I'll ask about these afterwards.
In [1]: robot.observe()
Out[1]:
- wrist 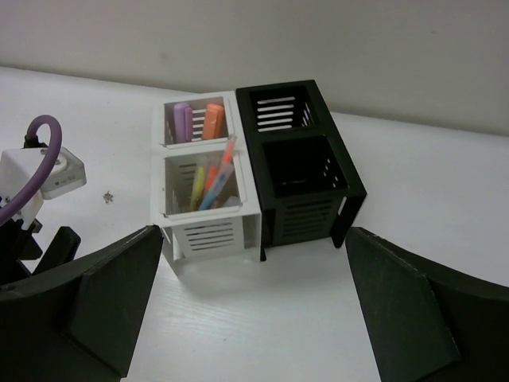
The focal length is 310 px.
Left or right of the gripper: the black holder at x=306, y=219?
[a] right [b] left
a
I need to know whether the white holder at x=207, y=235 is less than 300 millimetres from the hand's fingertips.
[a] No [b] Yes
b
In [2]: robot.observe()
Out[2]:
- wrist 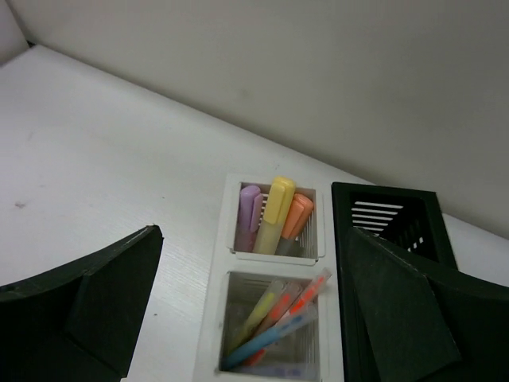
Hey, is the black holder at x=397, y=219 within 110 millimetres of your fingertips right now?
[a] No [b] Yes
a
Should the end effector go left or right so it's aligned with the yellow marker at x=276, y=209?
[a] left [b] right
b
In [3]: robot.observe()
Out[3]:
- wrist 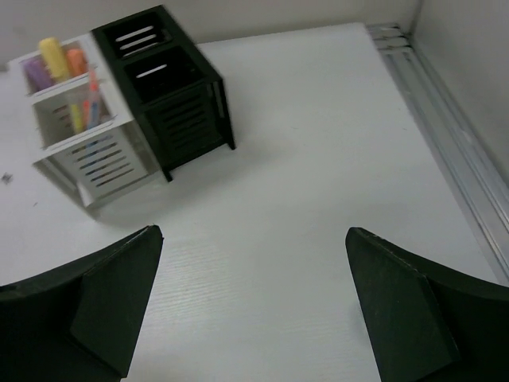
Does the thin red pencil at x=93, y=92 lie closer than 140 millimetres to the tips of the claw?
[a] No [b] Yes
a
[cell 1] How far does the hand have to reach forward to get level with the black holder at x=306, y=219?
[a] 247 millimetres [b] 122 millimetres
b
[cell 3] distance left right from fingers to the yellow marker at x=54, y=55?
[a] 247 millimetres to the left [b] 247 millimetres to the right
a
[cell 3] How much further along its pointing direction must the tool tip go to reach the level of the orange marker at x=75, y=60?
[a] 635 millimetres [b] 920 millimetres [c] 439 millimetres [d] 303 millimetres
d
